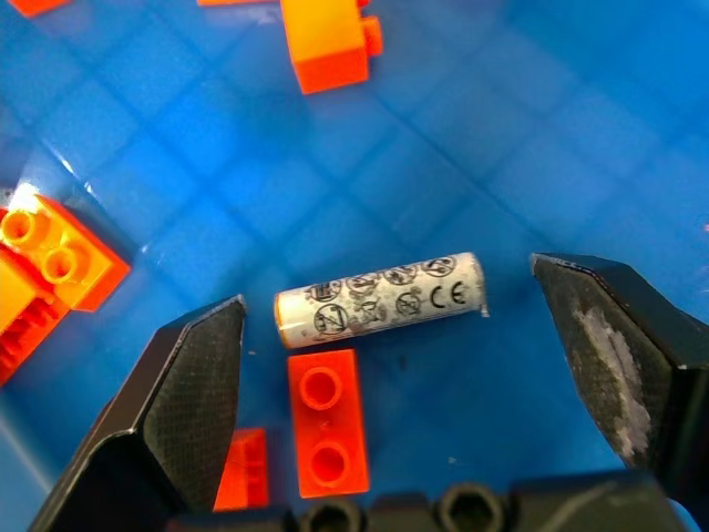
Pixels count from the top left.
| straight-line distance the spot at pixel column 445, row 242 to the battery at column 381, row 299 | 2.6cm. |
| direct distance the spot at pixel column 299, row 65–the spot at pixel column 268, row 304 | 6.3cm. |
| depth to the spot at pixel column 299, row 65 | 11.4cm. |
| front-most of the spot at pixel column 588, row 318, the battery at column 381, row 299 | The spot at pixel column 588, row 318. |
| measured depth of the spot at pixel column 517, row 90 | 12.1cm. |
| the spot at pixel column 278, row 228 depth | 11.9cm. |
